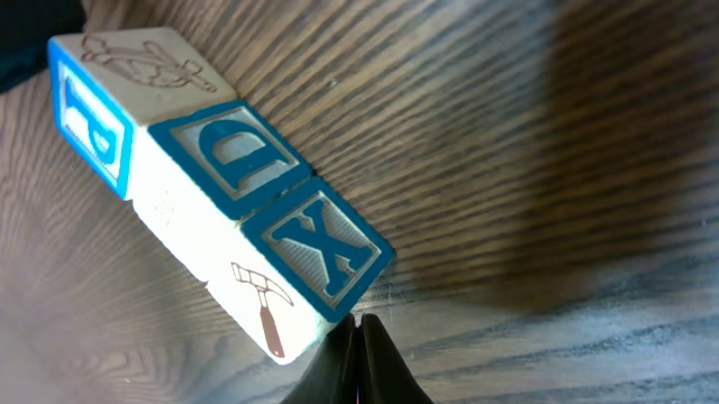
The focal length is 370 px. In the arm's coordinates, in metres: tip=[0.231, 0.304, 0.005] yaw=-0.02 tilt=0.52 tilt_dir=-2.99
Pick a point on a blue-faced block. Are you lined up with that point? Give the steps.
Blue-faced block: at (308, 231)
Spot straight below the gripper: (382, 296)
Error right in the image ≈ -0.013 m
Error up in the image ≈ 0.029 m
Image right, in the arm's axes = (cos(yaw), sin(yaw)) = (cos(-0.02), sin(-0.02)) = (1.000, -0.020)
Image up, in the arm's axes = (-sin(yaw), cos(yaw)) = (0.020, 1.000)
Move = error right × image right + error up × image up = -0.013 × (1.000, -0.020) + 0.029 × (0.020, 1.000) = (-0.012, 0.029) m
New position = tip + move = (0.231, 0.304) + (-0.012, 0.029) = (0.219, 0.333) m
Distance to move = √((-0.012)² + 0.029²) = 0.031 m
Lined up (within 0.02 m)? 0.031 ≥ 0.02, so no
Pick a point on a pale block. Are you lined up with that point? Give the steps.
Pale block: at (133, 79)
Spot straight below the gripper: (382, 296)
Error right in the image ≈ -0.055 m
Error up in the image ≈ 0.061 m
Image right, in the arm's axes = (cos(yaw), sin(yaw)) = (cos(-0.02), sin(-0.02)) = (1.000, -0.020)
Image up, in the arm's axes = (-sin(yaw), cos(yaw)) = (0.020, 1.000)
Move = error right × image right + error up × image up = -0.055 × (1.000, -0.020) + 0.061 × (0.020, 1.000) = (-0.054, 0.062) m
New position = tip + move = (0.231, 0.304) + (-0.054, 0.062) = (0.177, 0.366) m
Distance to move = √((-0.054)² + 0.062²) = 0.082 m
Lined up (within 0.02 m)? 0.082 ≥ 0.02, so no
